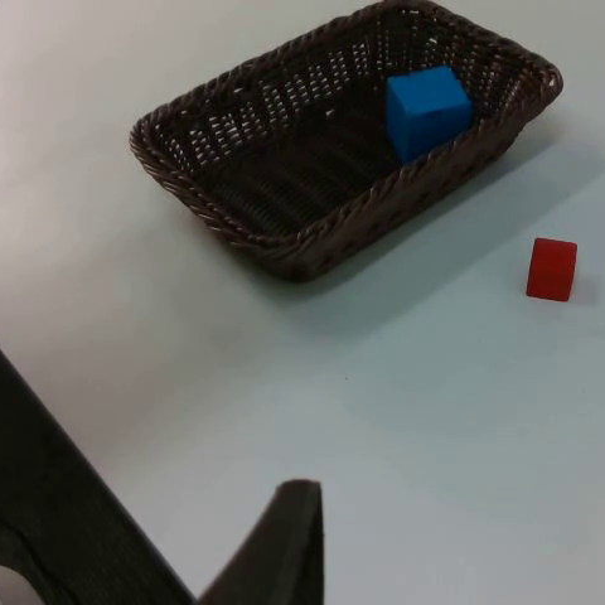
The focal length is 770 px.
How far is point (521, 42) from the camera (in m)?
0.742
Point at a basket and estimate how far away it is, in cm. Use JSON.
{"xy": [277, 154], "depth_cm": 62.6}
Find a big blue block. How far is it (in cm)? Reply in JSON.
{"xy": [429, 110], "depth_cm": 55.9}
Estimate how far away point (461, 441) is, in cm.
45.0
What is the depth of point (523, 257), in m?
0.548
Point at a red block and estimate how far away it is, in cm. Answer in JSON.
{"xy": [552, 264], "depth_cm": 50.2}
